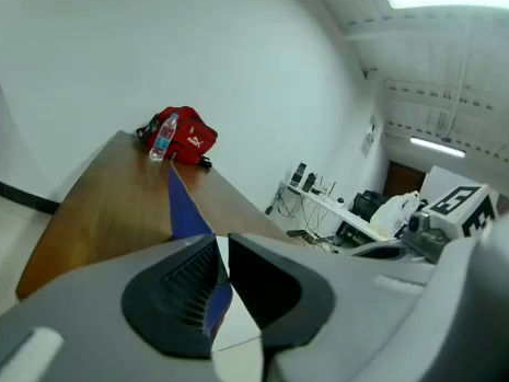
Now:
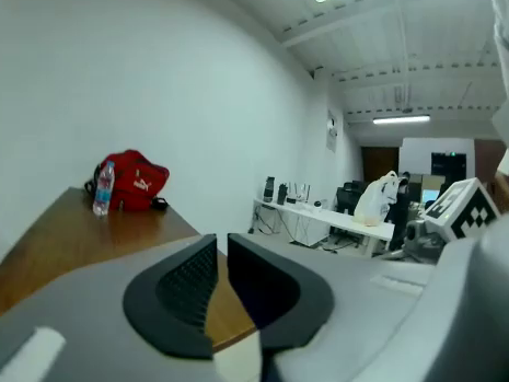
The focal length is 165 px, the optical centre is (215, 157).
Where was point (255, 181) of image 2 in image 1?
[287, 164]
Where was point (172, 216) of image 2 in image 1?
[214, 175]
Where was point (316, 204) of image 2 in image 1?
[339, 200]
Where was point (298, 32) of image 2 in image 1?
[363, 29]
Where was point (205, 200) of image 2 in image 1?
[239, 170]
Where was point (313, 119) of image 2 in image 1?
[355, 119]
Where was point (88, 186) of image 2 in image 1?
[139, 132]
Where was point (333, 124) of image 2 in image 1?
[372, 129]
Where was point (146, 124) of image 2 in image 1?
[204, 85]
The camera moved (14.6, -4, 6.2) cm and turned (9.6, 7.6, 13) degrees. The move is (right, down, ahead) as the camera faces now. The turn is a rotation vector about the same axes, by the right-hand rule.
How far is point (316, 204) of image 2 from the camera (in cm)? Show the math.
Same point in image 1: (339, 200)
Lens distortion: too large to triangulate
Depth: about 121.0 cm
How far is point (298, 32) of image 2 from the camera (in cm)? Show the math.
Same point in image 1: (363, 29)
Lens distortion: too large to triangulate
Depth: about 158.5 cm
